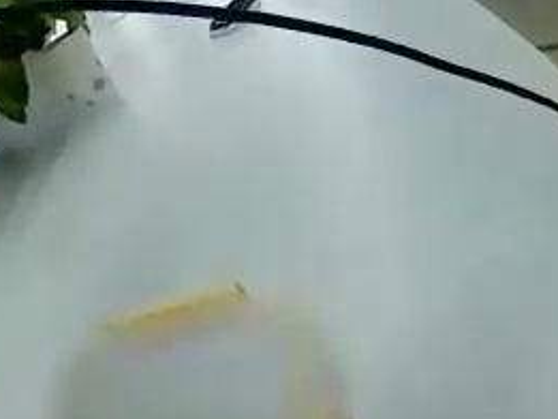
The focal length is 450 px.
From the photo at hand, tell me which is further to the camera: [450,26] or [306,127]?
[450,26]

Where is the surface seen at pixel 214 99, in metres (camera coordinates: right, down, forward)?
(-0.064, -0.114, 0.450)

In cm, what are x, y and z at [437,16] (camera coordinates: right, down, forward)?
(16.7, -21.9, 44.1)

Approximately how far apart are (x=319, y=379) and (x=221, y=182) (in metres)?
0.18

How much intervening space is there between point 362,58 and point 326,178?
171 mm

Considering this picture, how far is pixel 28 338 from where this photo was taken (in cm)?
30.6

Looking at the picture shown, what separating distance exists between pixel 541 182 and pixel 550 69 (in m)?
0.15

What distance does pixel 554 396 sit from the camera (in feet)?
0.53

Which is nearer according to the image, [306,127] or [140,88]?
[306,127]

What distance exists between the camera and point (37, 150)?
22.45 inches

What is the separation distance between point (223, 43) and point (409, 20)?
0.24 m

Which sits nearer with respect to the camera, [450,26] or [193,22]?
[450,26]

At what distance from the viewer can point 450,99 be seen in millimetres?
328

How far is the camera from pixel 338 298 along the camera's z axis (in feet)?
0.78

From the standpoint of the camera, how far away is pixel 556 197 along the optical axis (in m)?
0.23

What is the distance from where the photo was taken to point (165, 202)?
0.35 m

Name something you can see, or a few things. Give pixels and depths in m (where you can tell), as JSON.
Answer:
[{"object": "white table", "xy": [492, 283], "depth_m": 0.211}, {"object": "black cable", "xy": [407, 52]}, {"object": "clear plastic container", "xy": [214, 411]}, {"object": "yellow latch", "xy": [176, 306], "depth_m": 0.271}]

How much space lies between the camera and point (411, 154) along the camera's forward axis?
29.7cm
